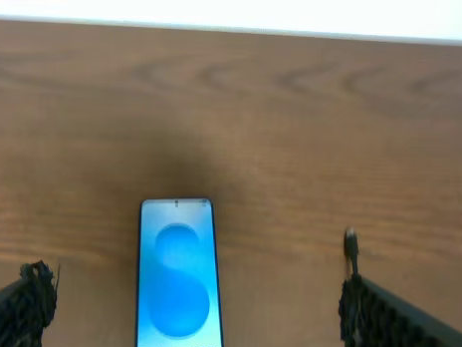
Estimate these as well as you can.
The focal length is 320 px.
What's the sideways correction so the jaws line up with the phone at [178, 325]? I need it in cm. Use a full sentence.

The left/right displacement of the phone relative to the tool tip is 1.6 cm left.

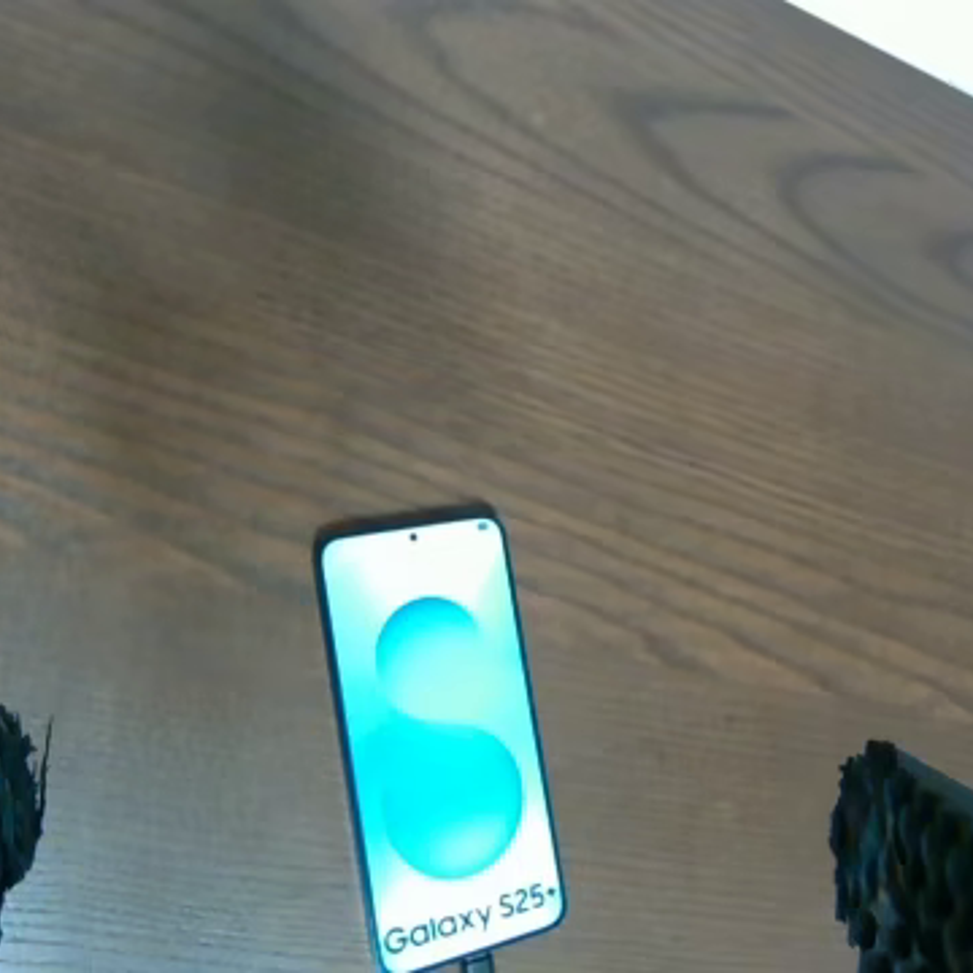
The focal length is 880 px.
What's the sideways correction so the jaws line up with the phone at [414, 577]? I need it in cm. Use a full sentence.

The left/right displacement of the phone relative to the tool tip is 0.8 cm left.

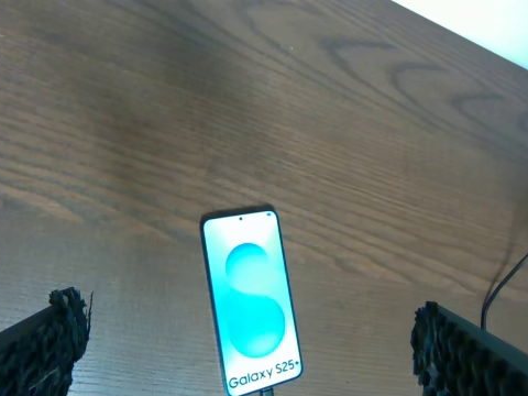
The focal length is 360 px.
What's the sideways correction so the jaws line up with the phone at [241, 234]? I need it in cm. Use a full sentence.

The left/right displacement of the phone relative to the tool tip is 0.8 cm left.

